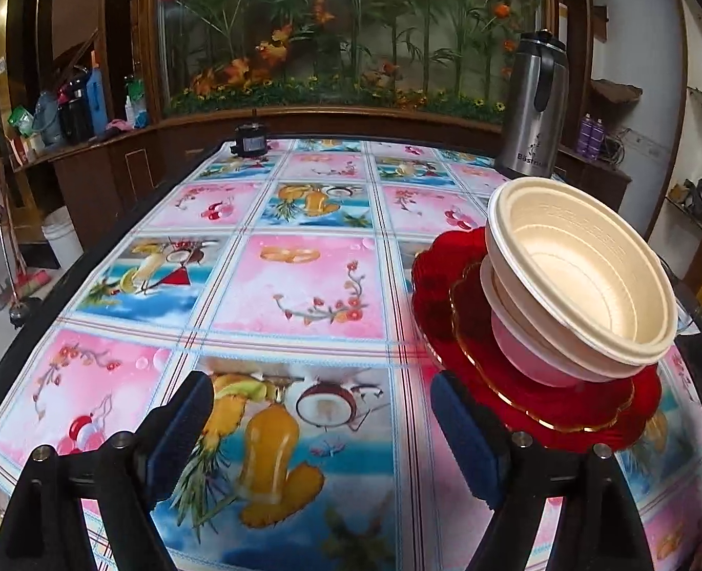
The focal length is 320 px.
Of the tablecloth at (306, 279) and point (266, 27), the shallower in depth is the tablecloth at (306, 279).
Comparing the bowls at (587, 279) and point (87, 114), the smaller distance from the camera belongs to the bowls at (587, 279).
The camera sees point (81, 186) at a depth of 105.3 cm.
The distance from the bowls at (587, 279) to the tablecloth at (306, 279) is 22.6 cm.
Looking through the camera, point (484, 90) is about 116.6 cm away.
In this image, the depth of point (471, 504) is roughly 12.5 cm.
The image puts point (463, 438) at a depth of 8.3 cm.
